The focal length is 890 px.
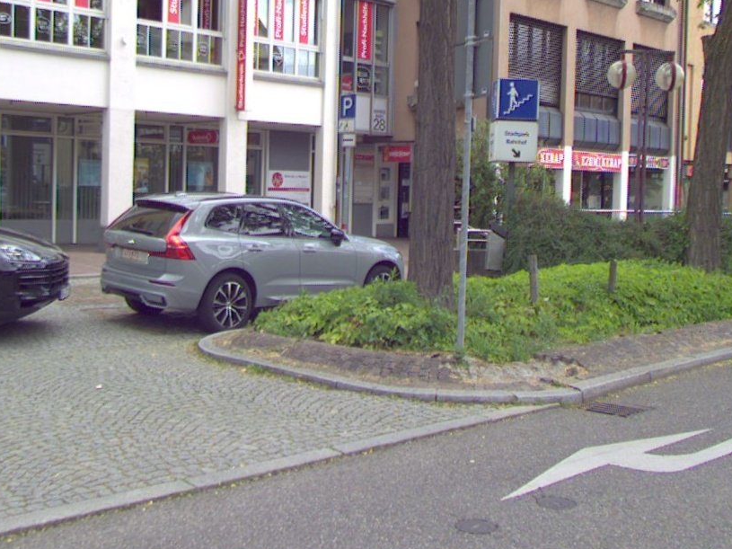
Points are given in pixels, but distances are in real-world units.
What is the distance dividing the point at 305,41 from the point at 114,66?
18.9ft

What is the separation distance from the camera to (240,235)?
11.0 m

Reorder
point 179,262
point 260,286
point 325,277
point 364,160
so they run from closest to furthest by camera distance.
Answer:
point 179,262
point 260,286
point 325,277
point 364,160

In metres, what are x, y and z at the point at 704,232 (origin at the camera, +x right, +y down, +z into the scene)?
(4.94, -0.62, 13.55)

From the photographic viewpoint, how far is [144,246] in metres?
10.5

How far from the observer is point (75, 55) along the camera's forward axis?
17.9 metres

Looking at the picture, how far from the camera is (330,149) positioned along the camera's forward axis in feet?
76.0

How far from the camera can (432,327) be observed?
8583mm

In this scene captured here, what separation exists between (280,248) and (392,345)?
3.35 meters

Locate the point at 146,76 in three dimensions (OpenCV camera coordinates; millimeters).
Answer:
(-4869, -4201, 19192)

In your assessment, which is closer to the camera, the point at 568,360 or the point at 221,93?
the point at 568,360

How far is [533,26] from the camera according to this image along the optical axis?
25.3 metres

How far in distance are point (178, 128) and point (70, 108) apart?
4.06m

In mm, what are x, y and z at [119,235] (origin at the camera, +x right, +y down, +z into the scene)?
(-3063, -458, 10846)

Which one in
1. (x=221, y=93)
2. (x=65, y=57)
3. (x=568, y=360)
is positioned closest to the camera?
(x=568, y=360)

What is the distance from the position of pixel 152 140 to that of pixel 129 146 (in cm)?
60

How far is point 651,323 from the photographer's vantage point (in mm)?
10237

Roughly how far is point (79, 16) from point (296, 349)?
1331 centimetres

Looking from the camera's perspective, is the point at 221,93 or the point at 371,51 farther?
the point at 371,51

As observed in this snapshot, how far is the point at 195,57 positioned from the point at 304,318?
41.1 ft

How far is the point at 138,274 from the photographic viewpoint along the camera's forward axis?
34.8 ft

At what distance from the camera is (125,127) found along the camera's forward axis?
18.8 metres

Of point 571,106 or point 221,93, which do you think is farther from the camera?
point 571,106
